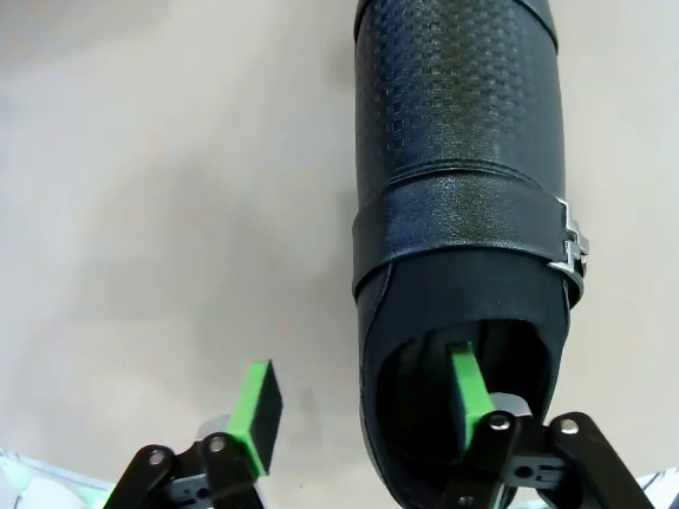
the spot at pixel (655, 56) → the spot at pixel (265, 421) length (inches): 9.6
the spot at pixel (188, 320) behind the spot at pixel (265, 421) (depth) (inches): 3.9
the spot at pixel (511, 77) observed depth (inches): 4.8
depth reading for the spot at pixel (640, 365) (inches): 8.7
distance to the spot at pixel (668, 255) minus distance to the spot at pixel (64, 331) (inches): -1.2
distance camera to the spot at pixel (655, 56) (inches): 6.4
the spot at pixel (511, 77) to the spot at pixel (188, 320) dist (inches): 7.5
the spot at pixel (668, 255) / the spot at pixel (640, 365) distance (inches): 2.9
